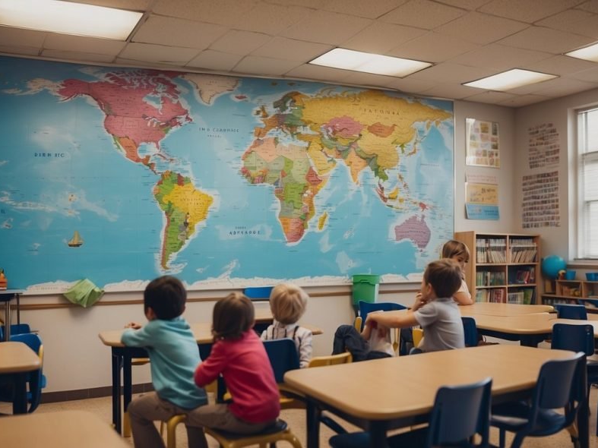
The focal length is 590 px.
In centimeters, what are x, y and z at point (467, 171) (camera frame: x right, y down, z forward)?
(204, -63, 724)

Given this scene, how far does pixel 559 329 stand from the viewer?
371 cm

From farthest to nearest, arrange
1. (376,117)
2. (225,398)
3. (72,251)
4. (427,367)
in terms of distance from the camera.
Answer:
(376,117)
(72,251)
(225,398)
(427,367)

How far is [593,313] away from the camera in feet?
16.4

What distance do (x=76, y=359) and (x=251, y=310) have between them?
320 centimetres

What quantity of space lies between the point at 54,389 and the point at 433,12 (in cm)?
432

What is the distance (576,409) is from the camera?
284 cm

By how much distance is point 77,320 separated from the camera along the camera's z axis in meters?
5.07

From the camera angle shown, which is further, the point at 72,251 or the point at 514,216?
the point at 514,216

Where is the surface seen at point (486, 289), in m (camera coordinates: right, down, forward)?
(2.21, 0.77, 7.03)

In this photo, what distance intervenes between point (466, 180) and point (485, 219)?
1.83ft

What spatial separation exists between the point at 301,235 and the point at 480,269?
7.88 ft

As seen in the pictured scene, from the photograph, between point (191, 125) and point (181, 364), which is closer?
point (181, 364)

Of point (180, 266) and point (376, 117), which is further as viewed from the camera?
point (376, 117)

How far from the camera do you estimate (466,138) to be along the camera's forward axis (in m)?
7.23

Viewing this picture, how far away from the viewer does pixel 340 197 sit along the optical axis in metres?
6.32

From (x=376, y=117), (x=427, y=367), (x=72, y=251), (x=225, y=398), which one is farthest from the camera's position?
(x=376, y=117)

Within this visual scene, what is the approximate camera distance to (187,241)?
550 cm

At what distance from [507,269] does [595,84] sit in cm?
228

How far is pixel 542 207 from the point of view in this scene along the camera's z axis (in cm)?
730

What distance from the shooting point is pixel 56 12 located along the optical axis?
423cm

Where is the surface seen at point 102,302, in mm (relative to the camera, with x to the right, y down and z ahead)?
(-1751, 700, 5175)

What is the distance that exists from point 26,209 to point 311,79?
308 cm
